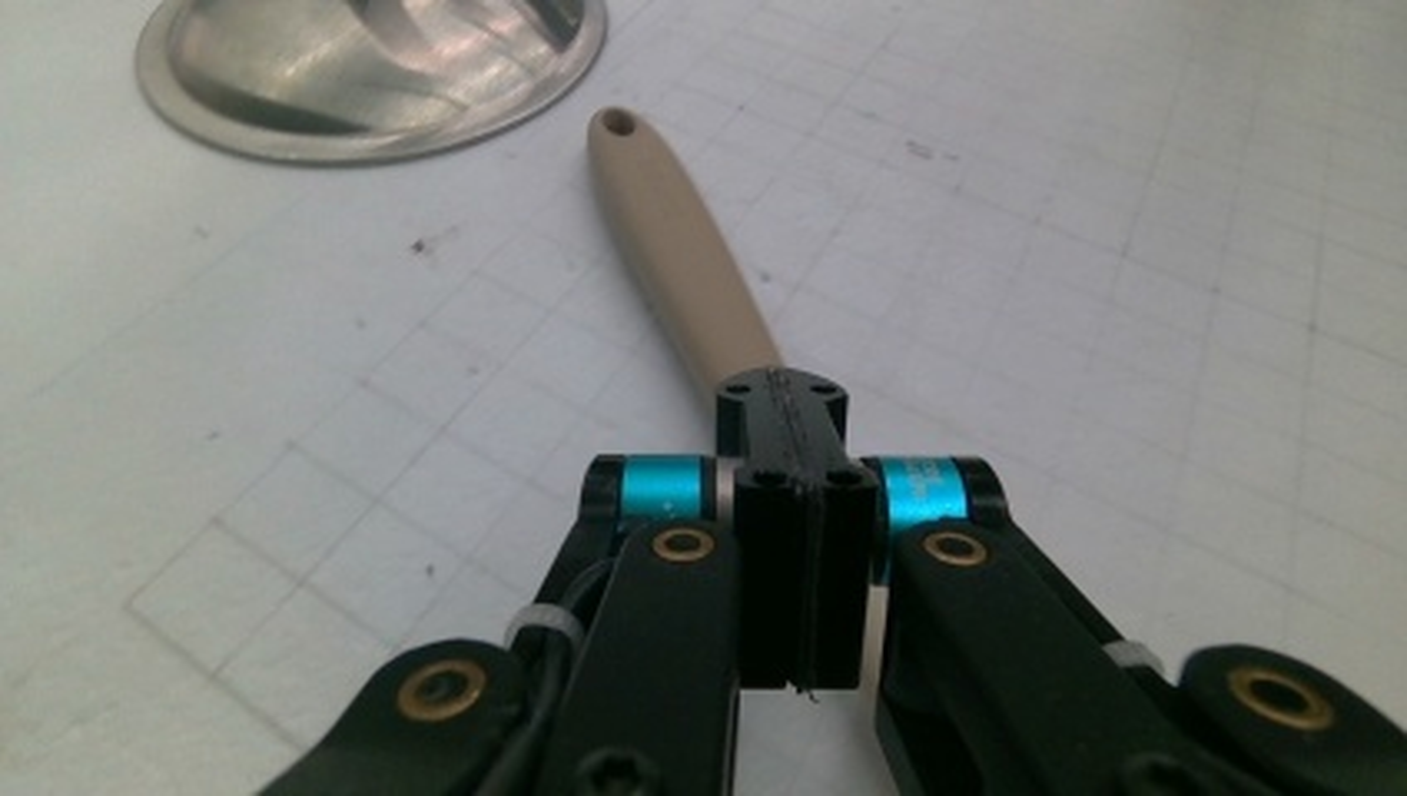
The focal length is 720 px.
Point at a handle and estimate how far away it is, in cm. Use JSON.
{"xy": [662, 223], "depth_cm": 17.6}
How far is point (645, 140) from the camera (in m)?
0.20
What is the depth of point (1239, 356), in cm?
17.8
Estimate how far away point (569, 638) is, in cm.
6.2
